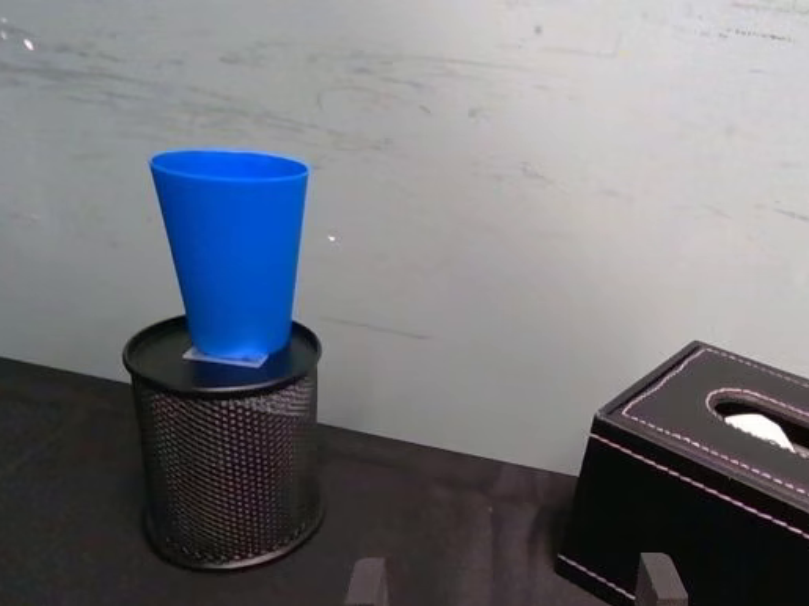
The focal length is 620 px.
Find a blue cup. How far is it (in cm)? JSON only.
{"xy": [233, 204], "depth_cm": 23.6}
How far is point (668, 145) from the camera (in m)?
0.524
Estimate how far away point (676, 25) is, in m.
0.485
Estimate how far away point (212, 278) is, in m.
0.253
